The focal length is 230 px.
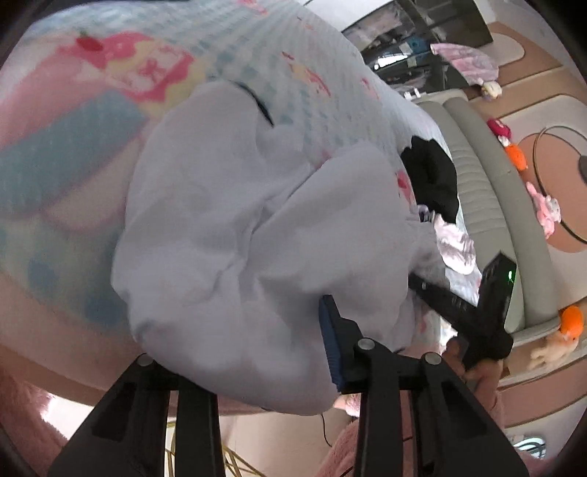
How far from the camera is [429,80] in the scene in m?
1.550

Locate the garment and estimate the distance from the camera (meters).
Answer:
(228, 235), 0.107 meters

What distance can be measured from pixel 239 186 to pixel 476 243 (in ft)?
3.386

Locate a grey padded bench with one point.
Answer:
(492, 205)

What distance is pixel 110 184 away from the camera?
7.6 cm

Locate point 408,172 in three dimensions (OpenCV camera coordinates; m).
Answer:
(0.352, -0.204, 0.572)

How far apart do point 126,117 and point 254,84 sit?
6.22 inches

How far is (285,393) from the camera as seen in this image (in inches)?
3.08

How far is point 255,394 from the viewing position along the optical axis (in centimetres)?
7.0

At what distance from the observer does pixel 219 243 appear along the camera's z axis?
10.1 cm

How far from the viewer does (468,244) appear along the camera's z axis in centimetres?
49.5

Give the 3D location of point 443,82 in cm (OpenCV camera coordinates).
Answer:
(158.4, -163.7, 145.6)

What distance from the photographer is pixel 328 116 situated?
0.294 m

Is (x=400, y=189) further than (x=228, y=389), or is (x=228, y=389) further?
(x=400, y=189)

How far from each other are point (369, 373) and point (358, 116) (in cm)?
49.0

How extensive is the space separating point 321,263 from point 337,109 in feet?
1.078

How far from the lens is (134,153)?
8.6cm

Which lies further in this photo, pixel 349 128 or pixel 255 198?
pixel 349 128

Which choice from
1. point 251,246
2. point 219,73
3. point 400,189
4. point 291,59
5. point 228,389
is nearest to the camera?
point 228,389
